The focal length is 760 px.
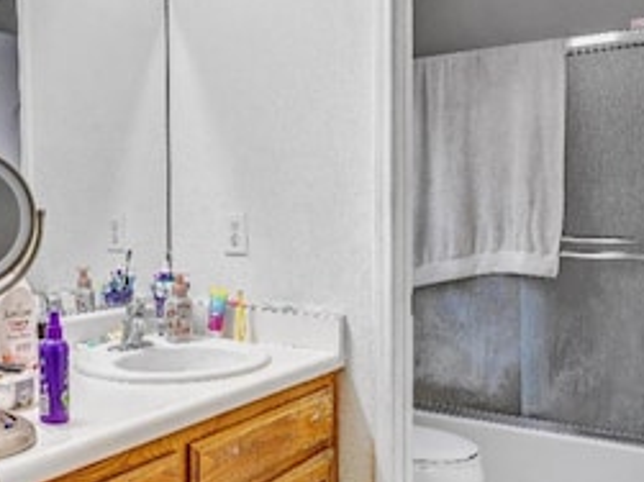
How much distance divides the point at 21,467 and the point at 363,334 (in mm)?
1070

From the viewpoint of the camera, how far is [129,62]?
2091mm

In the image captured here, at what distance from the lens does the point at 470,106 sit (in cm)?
330

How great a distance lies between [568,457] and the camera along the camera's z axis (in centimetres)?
297

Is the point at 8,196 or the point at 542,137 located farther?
the point at 542,137

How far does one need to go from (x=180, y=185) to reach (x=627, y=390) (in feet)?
6.22

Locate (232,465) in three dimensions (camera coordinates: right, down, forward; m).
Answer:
(-0.19, 0.45, 1.54)

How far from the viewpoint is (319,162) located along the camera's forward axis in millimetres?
1991

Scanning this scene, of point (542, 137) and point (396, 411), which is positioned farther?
point (542, 137)

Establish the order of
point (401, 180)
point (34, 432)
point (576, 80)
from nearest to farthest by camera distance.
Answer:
point (34, 432)
point (401, 180)
point (576, 80)

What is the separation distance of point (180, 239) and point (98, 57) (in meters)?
0.58

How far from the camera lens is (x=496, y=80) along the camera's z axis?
3.25 m

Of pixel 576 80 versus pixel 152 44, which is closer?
pixel 152 44

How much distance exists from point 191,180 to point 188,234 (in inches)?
6.2

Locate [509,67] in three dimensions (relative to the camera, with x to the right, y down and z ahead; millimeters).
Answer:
(717, -701, 3229)

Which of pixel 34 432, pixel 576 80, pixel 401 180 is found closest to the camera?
pixel 34 432

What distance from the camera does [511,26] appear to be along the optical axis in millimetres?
3486

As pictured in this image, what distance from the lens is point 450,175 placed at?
333 centimetres

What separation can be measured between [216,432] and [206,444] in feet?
0.15

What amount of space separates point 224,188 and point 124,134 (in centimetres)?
32

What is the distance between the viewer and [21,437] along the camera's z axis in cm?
108

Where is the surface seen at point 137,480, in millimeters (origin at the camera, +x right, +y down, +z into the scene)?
(-321, 411, 1283)

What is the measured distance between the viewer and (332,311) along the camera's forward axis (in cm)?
199
